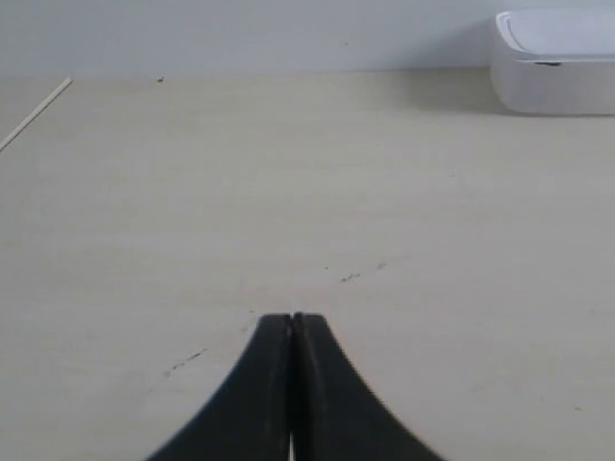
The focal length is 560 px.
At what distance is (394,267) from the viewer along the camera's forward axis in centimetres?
38.6

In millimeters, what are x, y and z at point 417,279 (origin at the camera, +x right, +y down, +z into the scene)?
(73, 32, 377)

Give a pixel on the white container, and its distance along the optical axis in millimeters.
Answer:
(578, 61), 497 millimeters

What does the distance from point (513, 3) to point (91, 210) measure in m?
0.479

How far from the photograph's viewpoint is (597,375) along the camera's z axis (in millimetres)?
311

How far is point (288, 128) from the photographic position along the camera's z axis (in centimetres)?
55.6

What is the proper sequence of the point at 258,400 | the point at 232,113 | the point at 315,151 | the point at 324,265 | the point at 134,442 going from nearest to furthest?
the point at 258,400 < the point at 134,442 < the point at 324,265 < the point at 315,151 < the point at 232,113

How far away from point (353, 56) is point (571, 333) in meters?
0.420

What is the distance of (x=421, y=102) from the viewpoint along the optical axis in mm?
583

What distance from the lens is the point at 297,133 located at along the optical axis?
54.6 cm

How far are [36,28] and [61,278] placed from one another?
39.9cm

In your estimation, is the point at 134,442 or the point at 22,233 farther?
the point at 22,233

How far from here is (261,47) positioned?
2.119 feet

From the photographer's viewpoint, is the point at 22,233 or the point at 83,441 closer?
the point at 83,441

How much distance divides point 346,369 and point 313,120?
49.1 centimetres

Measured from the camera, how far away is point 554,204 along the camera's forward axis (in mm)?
432

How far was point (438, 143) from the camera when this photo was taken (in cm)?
51.4

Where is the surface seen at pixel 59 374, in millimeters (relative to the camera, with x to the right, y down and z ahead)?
(-146, 84, 331)
